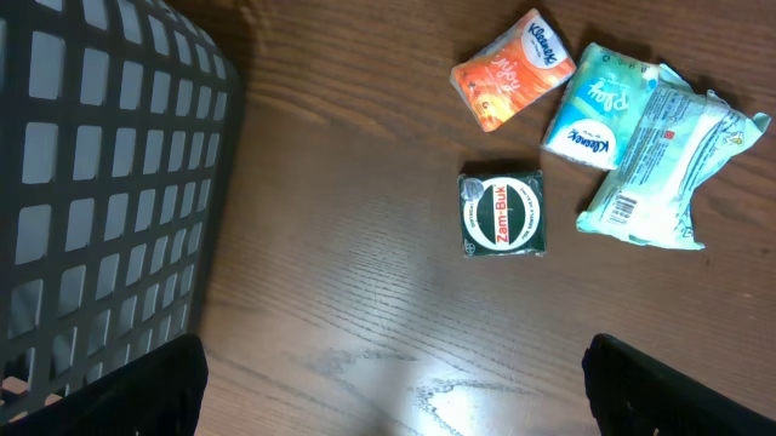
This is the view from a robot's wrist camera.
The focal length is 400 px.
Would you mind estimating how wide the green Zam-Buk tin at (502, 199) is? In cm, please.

6.0 cm

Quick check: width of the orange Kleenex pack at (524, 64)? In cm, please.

5.0 cm

